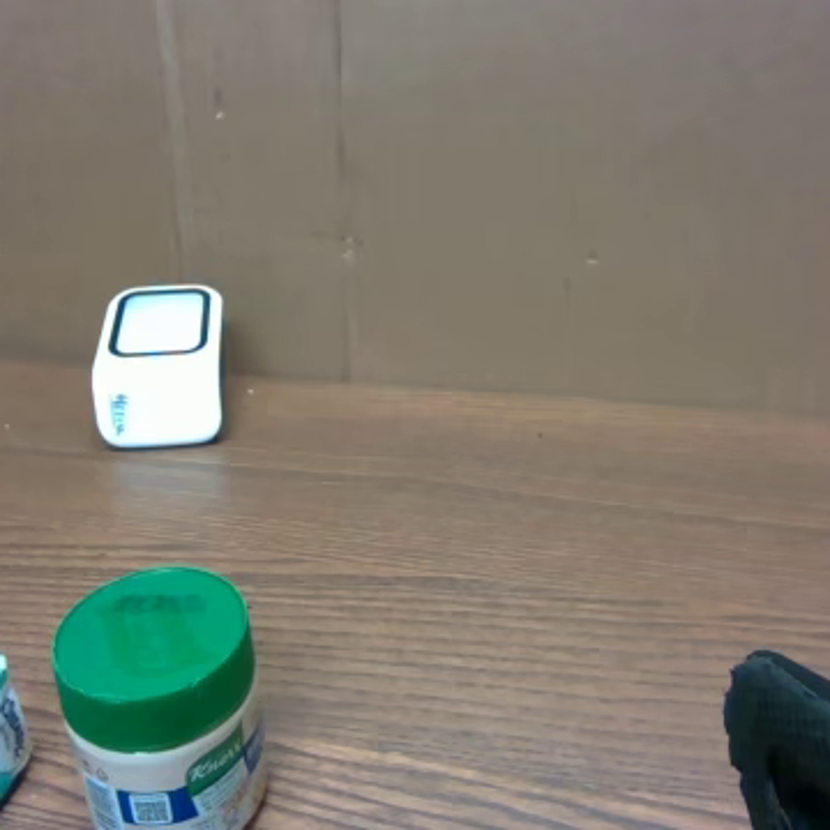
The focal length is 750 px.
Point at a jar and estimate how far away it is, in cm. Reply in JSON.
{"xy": [155, 644], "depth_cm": 24.7}
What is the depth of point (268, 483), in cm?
50.4
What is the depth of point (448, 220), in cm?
58.5
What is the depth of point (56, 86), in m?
0.614
